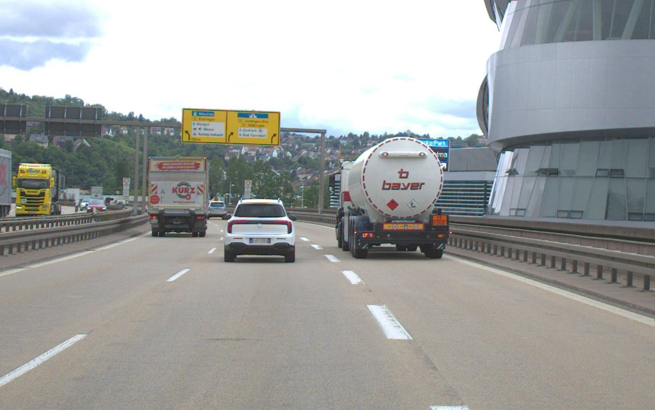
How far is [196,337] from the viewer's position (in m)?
17.7

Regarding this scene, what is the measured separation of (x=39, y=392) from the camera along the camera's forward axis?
12.4 metres

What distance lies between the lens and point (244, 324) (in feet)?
63.5

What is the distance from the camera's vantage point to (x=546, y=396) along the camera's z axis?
41.3 feet

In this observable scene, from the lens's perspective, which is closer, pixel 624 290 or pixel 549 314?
pixel 549 314

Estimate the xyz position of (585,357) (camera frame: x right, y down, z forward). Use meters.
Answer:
(2.63, 1.54, 15.73)

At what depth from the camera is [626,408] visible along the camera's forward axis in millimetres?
11895

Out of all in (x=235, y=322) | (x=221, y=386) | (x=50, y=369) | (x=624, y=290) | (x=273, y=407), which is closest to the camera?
(x=273, y=407)

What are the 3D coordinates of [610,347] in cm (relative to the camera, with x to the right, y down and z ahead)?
(307, 154, 1680)

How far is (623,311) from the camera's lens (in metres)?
22.6

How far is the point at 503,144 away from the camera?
75.1m

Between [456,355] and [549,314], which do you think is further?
[549,314]

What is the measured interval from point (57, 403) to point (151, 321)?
803 centimetres

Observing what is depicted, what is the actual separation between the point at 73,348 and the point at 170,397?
4.11 meters

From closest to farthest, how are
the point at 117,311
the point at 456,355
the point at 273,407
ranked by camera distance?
1. the point at 273,407
2. the point at 456,355
3. the point at 117,311

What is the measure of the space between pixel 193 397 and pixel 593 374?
4040mm

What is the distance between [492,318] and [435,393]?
8106mm

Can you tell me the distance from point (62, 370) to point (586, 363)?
5.07 meters

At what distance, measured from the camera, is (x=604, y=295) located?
26.2 meters

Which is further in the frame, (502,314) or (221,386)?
(502,314)

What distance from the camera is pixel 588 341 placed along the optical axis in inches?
690

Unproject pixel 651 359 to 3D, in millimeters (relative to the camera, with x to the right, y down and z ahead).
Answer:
(3282, 1552, 15655)

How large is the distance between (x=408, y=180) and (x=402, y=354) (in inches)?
1025
